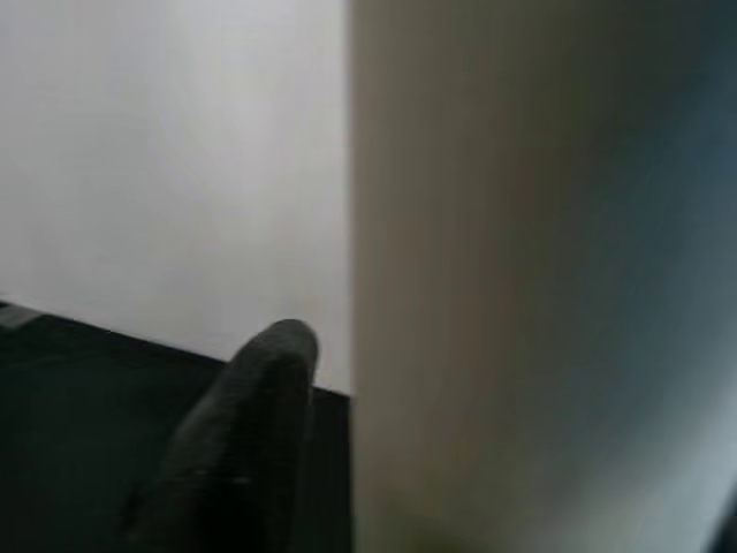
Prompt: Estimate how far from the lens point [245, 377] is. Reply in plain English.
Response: 0.07 m or so.

